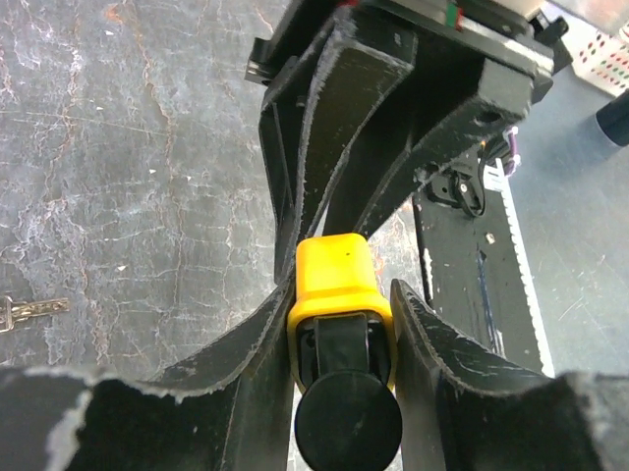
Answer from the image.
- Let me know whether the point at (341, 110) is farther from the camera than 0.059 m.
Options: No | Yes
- Yes
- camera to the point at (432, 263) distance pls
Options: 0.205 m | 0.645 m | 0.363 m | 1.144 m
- 0.363 m
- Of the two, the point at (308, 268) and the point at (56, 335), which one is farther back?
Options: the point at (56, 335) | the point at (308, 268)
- the point at (56, 335)
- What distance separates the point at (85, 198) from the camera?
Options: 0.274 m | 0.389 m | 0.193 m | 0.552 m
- 0.274 m
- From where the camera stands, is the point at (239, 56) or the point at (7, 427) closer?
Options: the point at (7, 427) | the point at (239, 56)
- the point at (7, 427)
